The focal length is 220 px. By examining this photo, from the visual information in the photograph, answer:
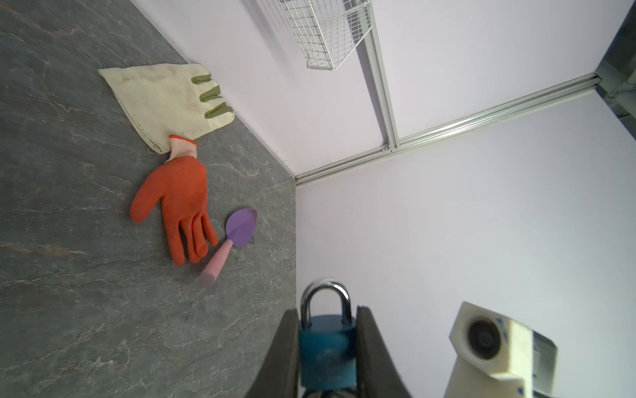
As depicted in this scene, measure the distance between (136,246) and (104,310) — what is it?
7.6 centimetres

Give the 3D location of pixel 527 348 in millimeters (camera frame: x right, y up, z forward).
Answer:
(114, -79, 124)

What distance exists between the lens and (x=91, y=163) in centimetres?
28.7

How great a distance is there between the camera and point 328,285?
91mm

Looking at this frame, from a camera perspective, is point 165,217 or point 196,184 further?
point 196,184

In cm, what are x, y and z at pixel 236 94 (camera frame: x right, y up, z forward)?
(-23.1, 25.5, 60.1)

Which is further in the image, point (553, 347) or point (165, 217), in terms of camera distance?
point (165, 217)

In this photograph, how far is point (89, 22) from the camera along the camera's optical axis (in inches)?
12.84

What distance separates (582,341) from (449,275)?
255mm

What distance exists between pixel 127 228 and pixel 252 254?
0.265 metres

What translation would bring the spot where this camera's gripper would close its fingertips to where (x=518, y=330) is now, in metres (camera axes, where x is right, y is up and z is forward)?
(0.113, -0.021, 0.033)

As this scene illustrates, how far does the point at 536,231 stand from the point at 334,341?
723 millimetres

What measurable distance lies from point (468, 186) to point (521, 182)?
0.418 feet

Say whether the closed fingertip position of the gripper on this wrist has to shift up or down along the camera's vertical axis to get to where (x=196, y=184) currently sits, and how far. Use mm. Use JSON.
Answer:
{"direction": "up", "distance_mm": 70}

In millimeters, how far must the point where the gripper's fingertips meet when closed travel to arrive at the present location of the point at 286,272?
586

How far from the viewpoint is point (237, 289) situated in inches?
18.13

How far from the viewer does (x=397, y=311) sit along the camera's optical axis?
1.984 ft

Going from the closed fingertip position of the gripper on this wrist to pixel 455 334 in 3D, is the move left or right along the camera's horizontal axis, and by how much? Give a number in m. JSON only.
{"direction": "right", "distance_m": 0.091}

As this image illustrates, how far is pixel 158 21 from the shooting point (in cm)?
44.5

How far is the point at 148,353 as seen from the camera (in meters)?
0.294

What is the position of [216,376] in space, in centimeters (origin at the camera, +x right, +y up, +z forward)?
(-17.7, -28.2, 37.3)

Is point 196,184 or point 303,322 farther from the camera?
point 196,184

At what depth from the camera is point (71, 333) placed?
0.774 ft

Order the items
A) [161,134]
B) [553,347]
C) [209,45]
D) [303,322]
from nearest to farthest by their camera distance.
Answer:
[303,322] → [553,347] → [161,134] → [209,45]

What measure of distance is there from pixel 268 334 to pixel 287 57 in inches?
24.11

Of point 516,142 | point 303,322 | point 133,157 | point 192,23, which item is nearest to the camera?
point 303,322

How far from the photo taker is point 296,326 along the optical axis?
0.082 metres
